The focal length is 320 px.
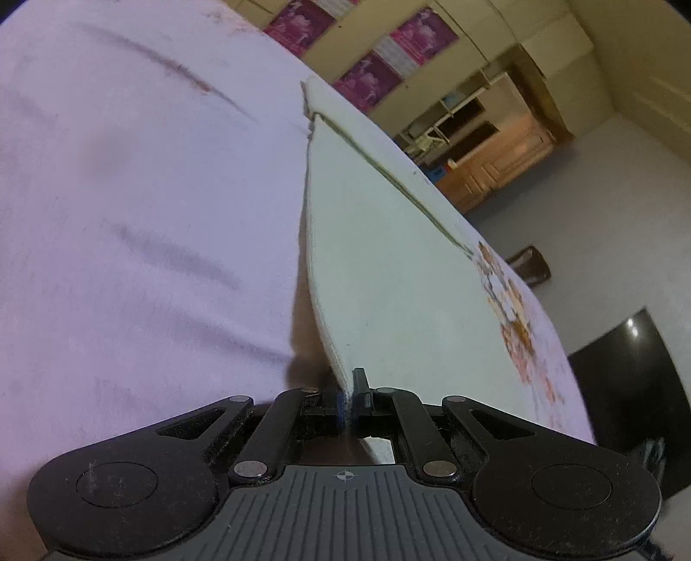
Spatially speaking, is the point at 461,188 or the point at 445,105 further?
the point at 461,188

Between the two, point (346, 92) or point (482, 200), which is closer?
point (346, 92)

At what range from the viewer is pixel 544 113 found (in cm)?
259.5

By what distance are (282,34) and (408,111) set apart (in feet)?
4.050

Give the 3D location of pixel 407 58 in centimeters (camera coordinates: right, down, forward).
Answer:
(48.4, -191.4, 200.5)

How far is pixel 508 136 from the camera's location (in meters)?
3.025

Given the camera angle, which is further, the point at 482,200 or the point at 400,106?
the point at 482,200

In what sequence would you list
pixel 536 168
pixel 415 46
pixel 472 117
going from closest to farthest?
pixel 415 46
pixel 536 168
pixel 472 117

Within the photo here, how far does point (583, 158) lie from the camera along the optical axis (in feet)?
7.675

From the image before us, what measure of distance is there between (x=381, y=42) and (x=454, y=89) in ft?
2.459

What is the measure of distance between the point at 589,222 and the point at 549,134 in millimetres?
1103

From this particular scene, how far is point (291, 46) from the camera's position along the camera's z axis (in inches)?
73.23

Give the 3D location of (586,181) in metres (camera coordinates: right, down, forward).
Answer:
(2.235, -1.117, 2.253)

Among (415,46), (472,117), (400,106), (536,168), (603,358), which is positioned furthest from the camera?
(472,117)

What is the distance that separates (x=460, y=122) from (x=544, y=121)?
3156 mm

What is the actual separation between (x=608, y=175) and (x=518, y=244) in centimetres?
117.5

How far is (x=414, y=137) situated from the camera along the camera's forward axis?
290.3cm

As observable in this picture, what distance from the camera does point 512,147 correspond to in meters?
2.893

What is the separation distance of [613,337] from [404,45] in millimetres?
2589

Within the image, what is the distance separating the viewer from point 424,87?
7.259ft

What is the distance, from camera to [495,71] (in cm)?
229.8

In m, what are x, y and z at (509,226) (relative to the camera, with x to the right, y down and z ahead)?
(1.603, -0.734, 2.845)

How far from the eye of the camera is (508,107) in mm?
4543
